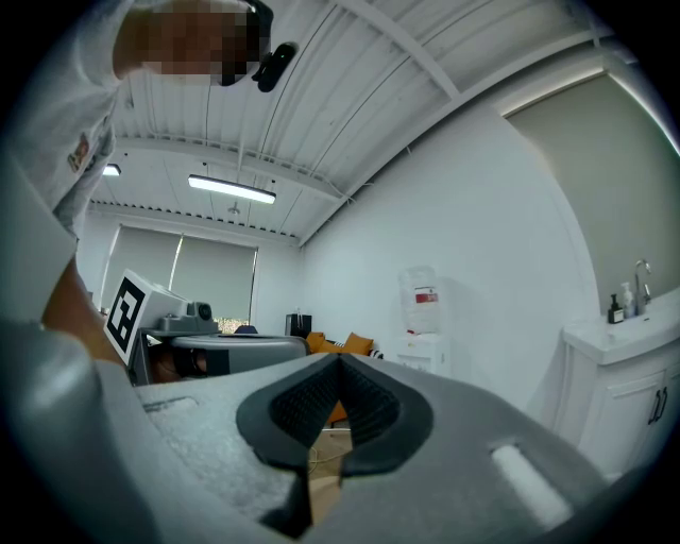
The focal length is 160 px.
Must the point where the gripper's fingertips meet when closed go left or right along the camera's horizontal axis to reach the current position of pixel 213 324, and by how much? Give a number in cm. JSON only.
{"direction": "left", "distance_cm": 14.7}

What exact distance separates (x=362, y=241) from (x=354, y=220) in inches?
17.55

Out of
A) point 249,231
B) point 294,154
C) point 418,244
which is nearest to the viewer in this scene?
point 418,244

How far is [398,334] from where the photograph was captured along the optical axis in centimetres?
137.9

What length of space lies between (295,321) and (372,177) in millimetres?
2724

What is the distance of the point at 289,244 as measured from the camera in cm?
382.4

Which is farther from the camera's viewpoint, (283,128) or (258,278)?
(258,278)

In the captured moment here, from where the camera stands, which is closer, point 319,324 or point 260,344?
point 260,344

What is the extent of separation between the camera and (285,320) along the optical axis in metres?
3.37

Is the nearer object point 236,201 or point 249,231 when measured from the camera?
point 236,201

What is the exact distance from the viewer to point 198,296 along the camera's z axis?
2599 millimetres

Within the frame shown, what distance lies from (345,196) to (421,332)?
6.747 feet

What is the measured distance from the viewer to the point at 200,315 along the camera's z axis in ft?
0.48

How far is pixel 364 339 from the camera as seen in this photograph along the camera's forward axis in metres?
1.64

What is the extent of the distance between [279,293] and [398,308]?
279.5 centimetres

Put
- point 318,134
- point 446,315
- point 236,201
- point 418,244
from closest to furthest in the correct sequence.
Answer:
1. point 446,315
2. point 418,244
3. point 318,134
4. point 236,201

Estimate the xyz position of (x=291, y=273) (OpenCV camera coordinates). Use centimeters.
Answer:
(-117.0, 1.9, 373.0)

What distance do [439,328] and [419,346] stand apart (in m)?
0.23

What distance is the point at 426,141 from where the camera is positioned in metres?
1.32

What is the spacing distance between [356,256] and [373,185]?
3.340 ft

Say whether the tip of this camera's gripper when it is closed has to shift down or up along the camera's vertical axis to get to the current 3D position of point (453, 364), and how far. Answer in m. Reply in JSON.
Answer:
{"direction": "down", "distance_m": 0.608}

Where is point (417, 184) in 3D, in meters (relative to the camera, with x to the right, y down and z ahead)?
(0.773, -0.897, 1.414)

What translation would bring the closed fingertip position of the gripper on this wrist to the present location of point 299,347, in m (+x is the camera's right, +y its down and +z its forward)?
(-0.027, 0.009, 0.016)

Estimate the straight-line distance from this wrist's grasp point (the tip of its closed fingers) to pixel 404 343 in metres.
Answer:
1.05

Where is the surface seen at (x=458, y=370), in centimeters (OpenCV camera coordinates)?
(82.8, 68.6, 87.4)

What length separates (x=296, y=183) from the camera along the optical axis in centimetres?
199.5

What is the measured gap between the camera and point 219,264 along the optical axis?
2.98 m
